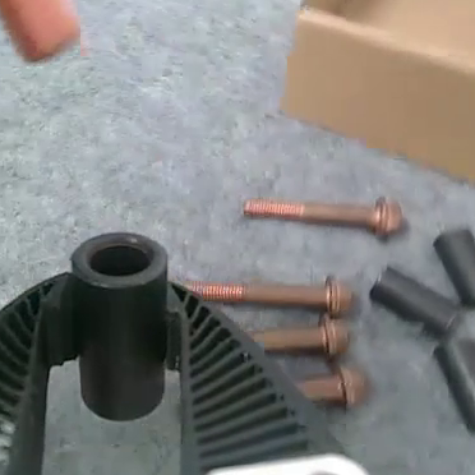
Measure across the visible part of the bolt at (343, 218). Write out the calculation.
Physical size: about 6.4 cm
Edges: (266, 218), (402, 218)
Size in pixels = 402 - 266 = 136 px
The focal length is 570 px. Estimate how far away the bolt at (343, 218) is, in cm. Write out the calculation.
Depth = focal length * physical size / size in pixels = 570 * 6.4 / 136 = 26.8 cm
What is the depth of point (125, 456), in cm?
22.9
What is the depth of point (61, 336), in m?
0.121
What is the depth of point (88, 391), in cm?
13.2
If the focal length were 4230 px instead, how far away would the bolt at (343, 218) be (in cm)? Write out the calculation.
Depth = focal length * physical size / size in pixels = 4230 * 6.4 / 136 = 199.1 cm
